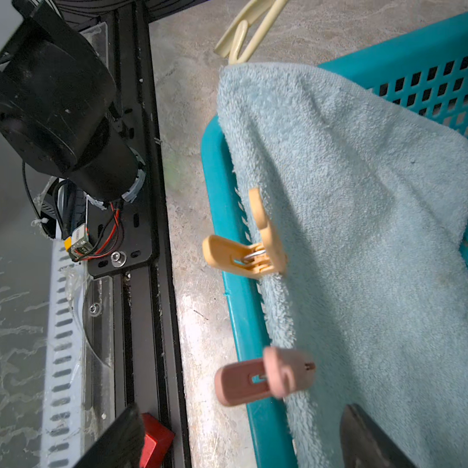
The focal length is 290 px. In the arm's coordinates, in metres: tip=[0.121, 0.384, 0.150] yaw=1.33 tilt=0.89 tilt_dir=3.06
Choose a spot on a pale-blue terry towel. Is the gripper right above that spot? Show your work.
Pale-blue terry towel: pixel (374, 250)
Going straight down, the gripper lands at: (254, 413)
Offset right in the picture ≈ 0.075 m
Offset up in the picture ≈ 0.089 m
Picture right, in the arm's axes = (cos(yaw), sin(yaw)) = (cos(1.33), sin(1.33)) = (0.238, 0.971)
Picture up, in the arm's axes = (-sin(yaw), cos(yaw)) = (-0.971, 0.238)
Move = offset right × picture right + offset up × picture up = 0.075 × (0.238, 0.971) + 0.089 × (-0.971, 0.238) = (-0.069, 0.094) m
Goal = tip + move = (0.121, 0.384) + (-0.069, 0.094) = (0.052, 0.478) m
Length of the move = √((-0.069)² + 0.094²) = 0.117 m
Lined up (within 0.02 m)? 0.117 ≥ 0.02, so no
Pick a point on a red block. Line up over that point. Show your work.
Red block: pixel (155, 441)
Going straight down, the gripper lands at: (254, 413)
Offset right in the picture ≈ -0.081 m
Offset up in the picture ≈ -0.022 m
Picture right, in the arm's axes = (cos(yaw), sin(yaw)) = (cos(1.33), sin(1.33)) = (0.238, 0.971)
Picture up, in the arm's axes = (-sin(yaw), cos(yaw)) = (-0.971, 0.238)
Move = offset right × picture right + offset up × picture up = -0.081 × (0.238, 0.971) + (-0.022) × (-0.971, 0.238) = (0.002, -0.084) m
Goal = tip + move = (0.121, 0.384) + (0.002, -0.084) = (0.123, 0.300) m
Length of the move = √(0.002² + (-0.084)²) = 0.084 m
Lined up to begin with (within 0.02 m)? 0.084 ≥ 0.02, so no
